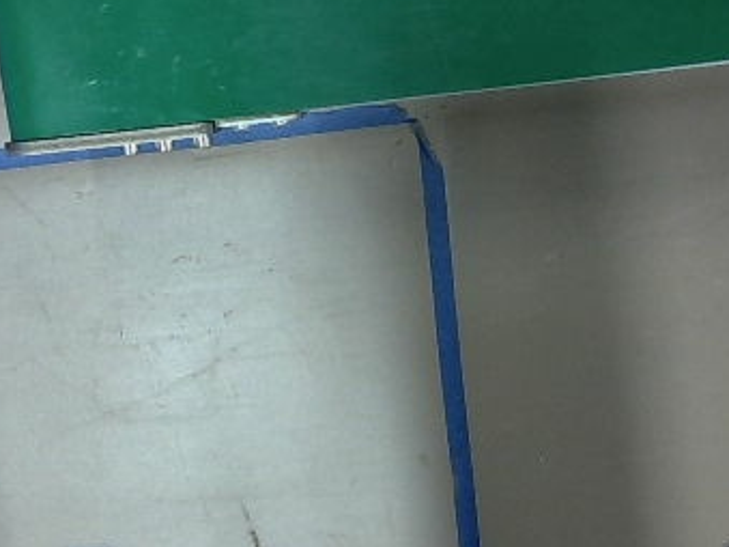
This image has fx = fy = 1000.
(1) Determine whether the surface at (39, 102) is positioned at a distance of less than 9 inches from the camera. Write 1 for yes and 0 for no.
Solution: 0
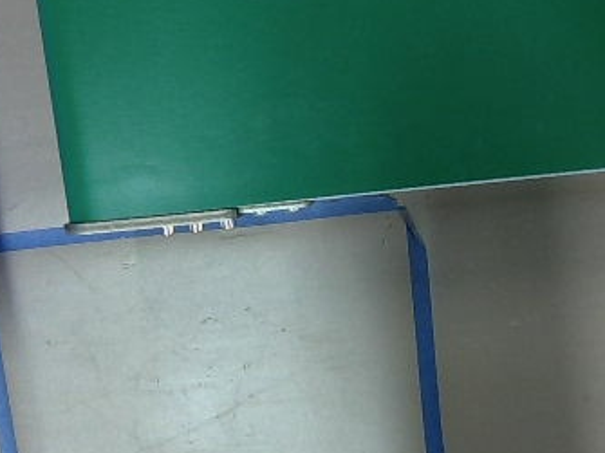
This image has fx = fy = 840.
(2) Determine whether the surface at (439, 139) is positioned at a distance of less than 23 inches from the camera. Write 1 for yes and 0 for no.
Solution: 1
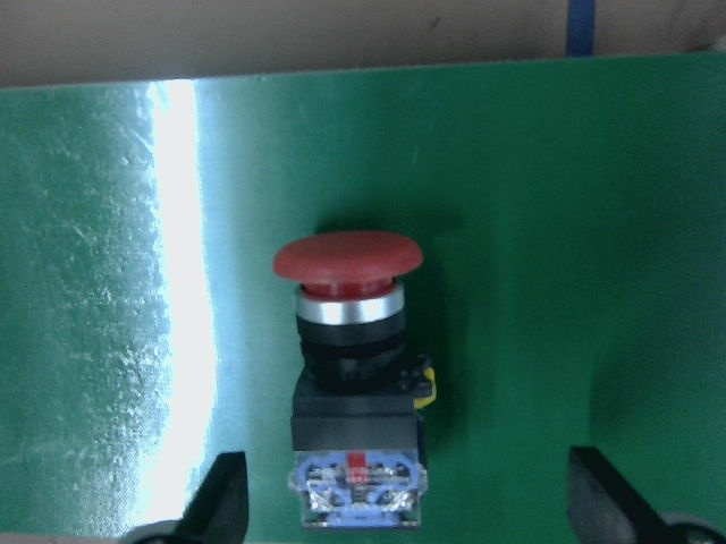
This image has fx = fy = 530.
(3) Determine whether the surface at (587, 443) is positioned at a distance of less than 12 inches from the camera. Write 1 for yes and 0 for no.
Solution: 1
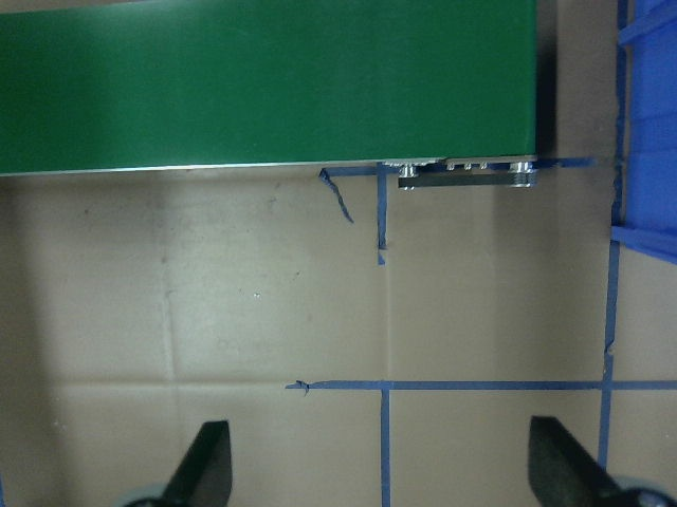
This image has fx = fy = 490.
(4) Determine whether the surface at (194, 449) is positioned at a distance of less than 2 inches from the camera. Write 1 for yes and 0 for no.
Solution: 0
